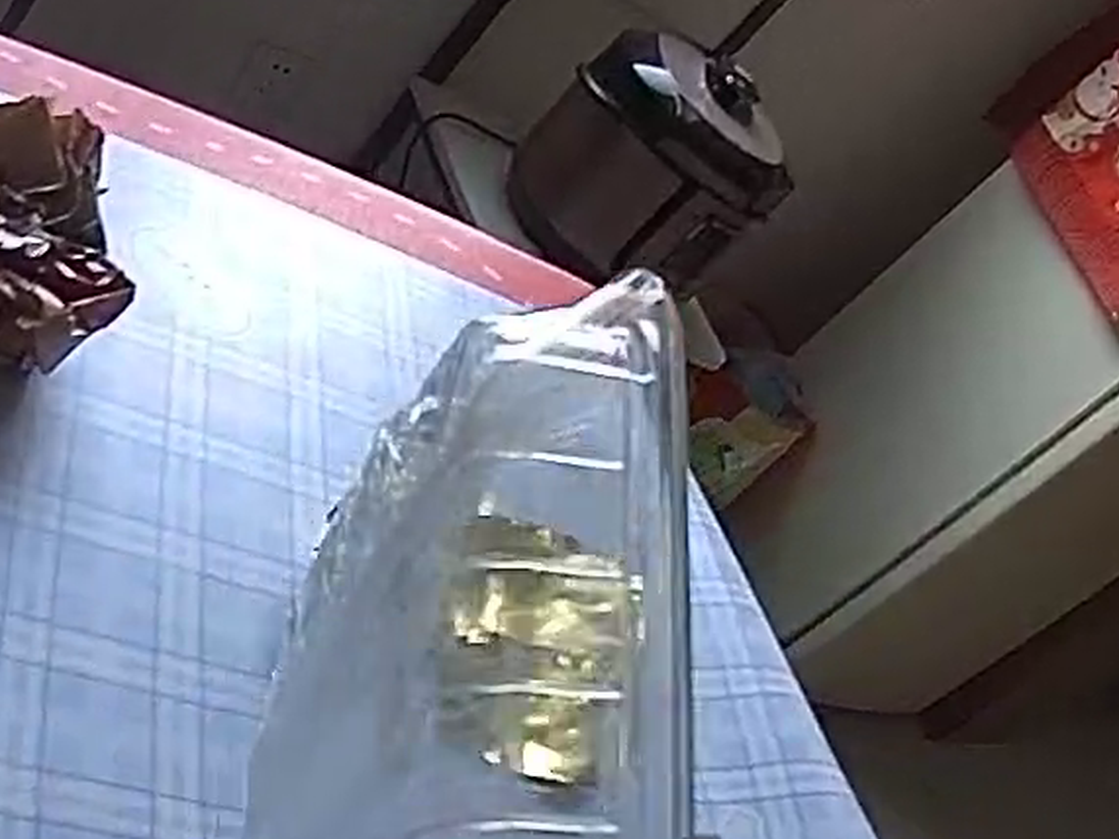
What is the depth value of the gold foil wrapper located at 539,610?
(1) 19.0 centimetres
(2) 12.4 centimetres
(3) 29.1 centimetres
(4) 44.5 centimetres
2
how wide the gold foil wrapper located at 539,610 is?
(1) 2.0 centimetres
(2) 3.2 centimetres
1
